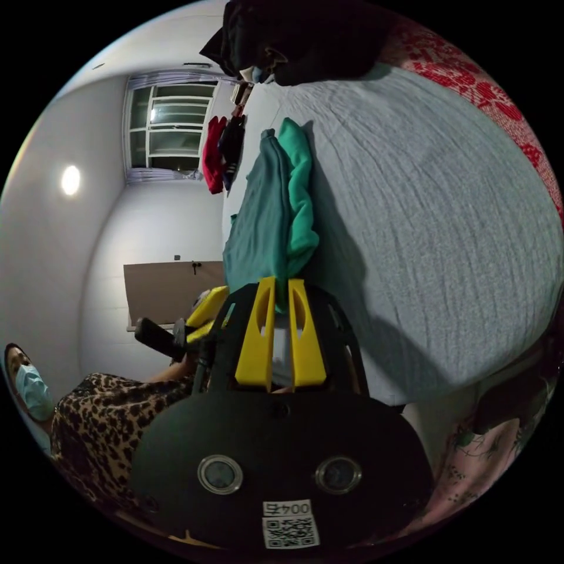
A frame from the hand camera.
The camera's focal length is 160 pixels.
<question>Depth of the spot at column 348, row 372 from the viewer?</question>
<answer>Roughly 2.4 in.</answer>
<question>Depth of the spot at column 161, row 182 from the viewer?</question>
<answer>Roughly 107.2 in.</answer>
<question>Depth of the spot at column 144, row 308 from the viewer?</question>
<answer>Roughly 70.7 in.</answer>
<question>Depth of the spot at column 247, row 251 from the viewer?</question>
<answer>Roughly 15.7 in.</answer>
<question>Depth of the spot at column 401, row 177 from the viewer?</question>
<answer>Roughly 3.8 in.</answer>
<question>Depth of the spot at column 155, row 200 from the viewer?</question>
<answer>Roughly 102.0 in.</answer>
